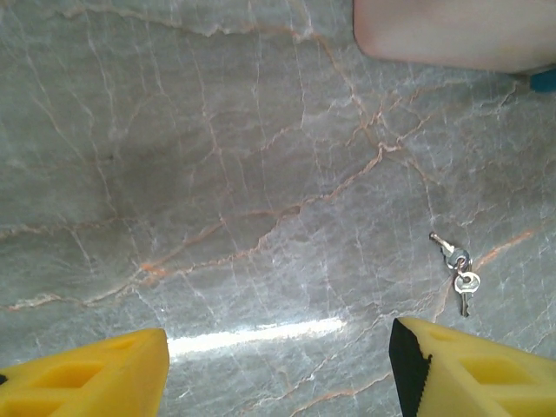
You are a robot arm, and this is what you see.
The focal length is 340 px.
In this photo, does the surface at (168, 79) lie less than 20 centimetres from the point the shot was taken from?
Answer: Yes.
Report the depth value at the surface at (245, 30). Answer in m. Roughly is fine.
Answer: Looks like 0.14 metres.
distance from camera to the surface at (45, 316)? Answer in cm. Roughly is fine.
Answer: Somewhere near 13 centimetres.
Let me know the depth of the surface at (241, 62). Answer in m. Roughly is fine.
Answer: The surface at (241, 62) sits about 0.14 metres away.
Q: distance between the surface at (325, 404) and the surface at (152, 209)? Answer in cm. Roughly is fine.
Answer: I get 13 centimetres.
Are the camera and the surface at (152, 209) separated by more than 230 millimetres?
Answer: No.
